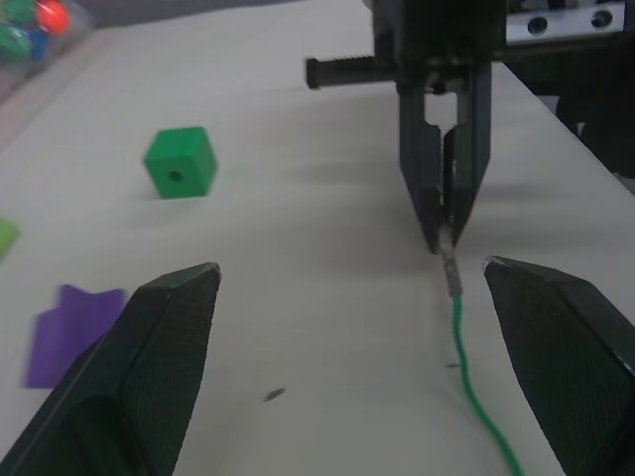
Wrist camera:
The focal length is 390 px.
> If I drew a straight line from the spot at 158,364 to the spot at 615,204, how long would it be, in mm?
roughly 204 millimeters
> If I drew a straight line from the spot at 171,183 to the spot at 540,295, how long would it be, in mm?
roughly 193 millimeters
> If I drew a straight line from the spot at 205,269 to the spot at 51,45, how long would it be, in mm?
roughly 491 millimeters
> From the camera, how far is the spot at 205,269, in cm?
Close to 9.6 centimeters.
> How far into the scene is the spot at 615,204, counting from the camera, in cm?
About 17.9 centimeters.
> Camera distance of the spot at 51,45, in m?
Roughly 0.437 meters from the viewpoint.
